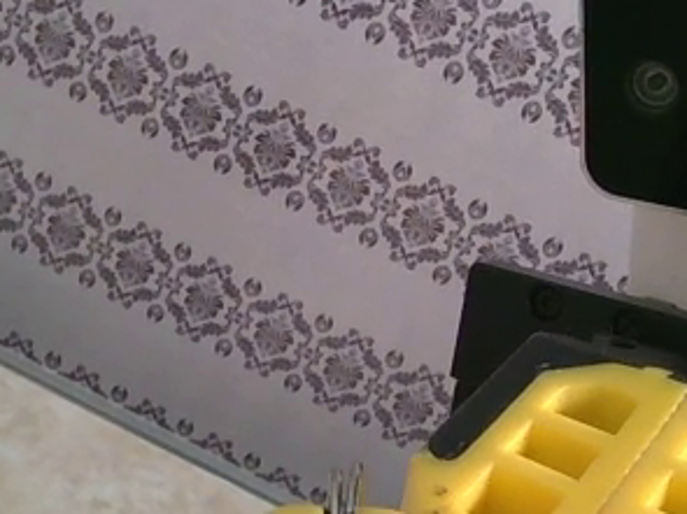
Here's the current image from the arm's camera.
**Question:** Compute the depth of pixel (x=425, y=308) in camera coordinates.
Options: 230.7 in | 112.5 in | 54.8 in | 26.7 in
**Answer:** 26.7 in

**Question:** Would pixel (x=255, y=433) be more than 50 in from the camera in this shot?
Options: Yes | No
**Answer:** No

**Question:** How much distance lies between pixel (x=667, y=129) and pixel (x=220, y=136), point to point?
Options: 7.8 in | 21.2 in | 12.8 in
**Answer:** 21.2 in

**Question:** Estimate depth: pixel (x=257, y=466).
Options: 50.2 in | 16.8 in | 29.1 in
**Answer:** 29.1 in

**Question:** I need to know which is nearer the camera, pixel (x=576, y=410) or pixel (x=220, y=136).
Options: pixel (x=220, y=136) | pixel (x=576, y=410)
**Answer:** pixel (x=576, y=410)

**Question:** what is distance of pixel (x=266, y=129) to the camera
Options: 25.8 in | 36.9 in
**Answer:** 25.8 in

